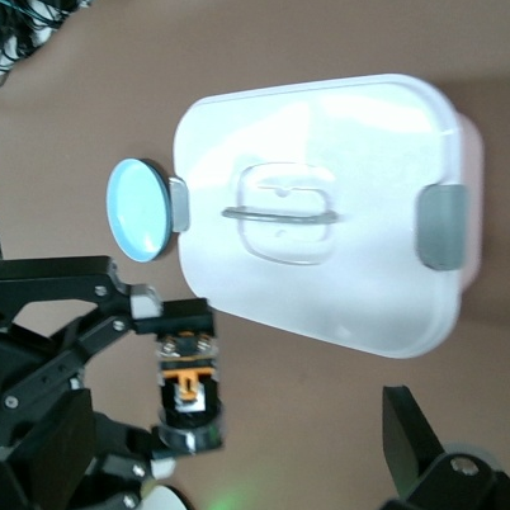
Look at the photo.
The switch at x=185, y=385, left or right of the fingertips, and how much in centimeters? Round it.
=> 3 cm left
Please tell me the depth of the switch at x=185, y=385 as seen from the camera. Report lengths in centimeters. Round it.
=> 22 cm
